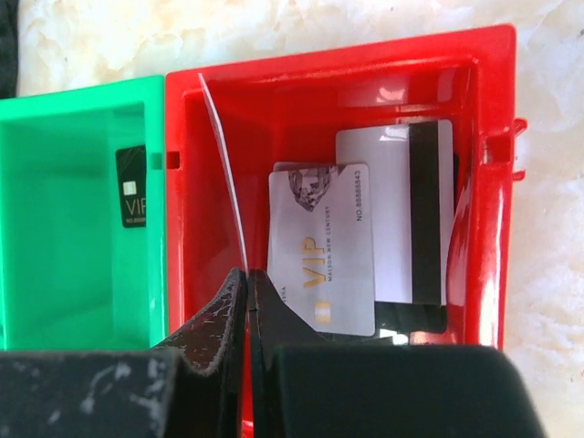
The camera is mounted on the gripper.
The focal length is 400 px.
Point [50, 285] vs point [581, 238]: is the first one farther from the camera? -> yes
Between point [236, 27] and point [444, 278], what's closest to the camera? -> point [444, 278]
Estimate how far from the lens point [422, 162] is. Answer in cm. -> 18.7
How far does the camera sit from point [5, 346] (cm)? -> 20.3
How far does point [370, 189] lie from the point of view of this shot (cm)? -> 19.5
